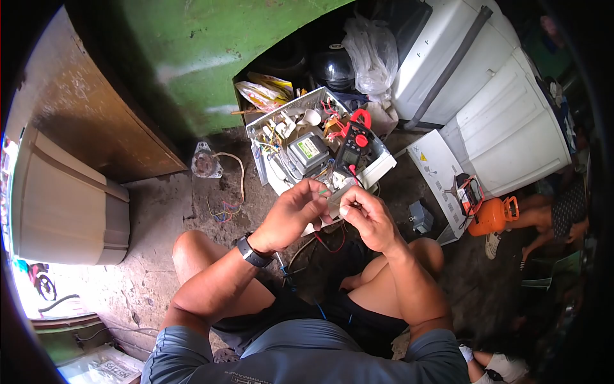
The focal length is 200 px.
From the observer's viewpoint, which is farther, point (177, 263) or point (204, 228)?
point (204, 228)

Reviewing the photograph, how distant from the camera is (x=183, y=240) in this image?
14.49 inches

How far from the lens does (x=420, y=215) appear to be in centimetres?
82.1

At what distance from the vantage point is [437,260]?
347 mm

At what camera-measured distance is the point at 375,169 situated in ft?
1.391

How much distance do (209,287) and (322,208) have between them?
0.791 ft

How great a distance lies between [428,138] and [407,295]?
2.346ft

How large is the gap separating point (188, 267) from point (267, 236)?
222 mm

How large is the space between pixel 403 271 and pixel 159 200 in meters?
1.040

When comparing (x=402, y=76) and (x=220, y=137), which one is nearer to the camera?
(x=402, y=76)

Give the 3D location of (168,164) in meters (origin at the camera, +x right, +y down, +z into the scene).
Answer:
(-0.603, -0.112, 0.736)

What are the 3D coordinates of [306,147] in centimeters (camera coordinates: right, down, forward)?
(1.1, -9.2, 42.8)

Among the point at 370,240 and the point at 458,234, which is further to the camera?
the point at 458,234

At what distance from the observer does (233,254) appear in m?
0.297

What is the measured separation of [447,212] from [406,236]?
272 millimetres

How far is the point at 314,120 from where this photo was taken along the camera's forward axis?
0.499 metres

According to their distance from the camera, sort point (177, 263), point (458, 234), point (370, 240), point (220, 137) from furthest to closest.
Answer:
point (220, 137)
point (458, 234)
point (177, 263)
point (370, 240)

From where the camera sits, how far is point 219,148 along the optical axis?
0.857 m

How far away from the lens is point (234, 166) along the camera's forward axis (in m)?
0.876

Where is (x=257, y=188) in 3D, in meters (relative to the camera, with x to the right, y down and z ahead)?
(-0.195, -0.005, 0.860)

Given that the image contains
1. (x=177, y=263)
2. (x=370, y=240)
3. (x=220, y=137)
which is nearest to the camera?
(x=370, y=240)

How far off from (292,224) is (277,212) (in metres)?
0.031

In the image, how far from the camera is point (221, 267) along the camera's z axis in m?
0.295
